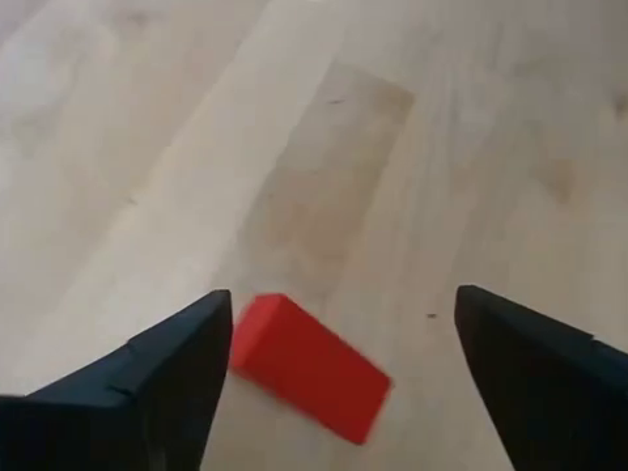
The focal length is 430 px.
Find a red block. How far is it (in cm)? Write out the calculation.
Position in the image: (292, 357)
Opposite edges: (289, 401), (331, 332)
Apparent size = √((331 − 289)² + (401 − 332)²) = 81 px
Physical size ≈ 2.8 cm
Distance = focal length × physical size ÷ apparent size = 430 × 2.8 ÷ 81 = 14.9 cm
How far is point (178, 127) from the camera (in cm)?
19.6
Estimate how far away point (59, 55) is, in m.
0.201
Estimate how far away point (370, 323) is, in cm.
17.6
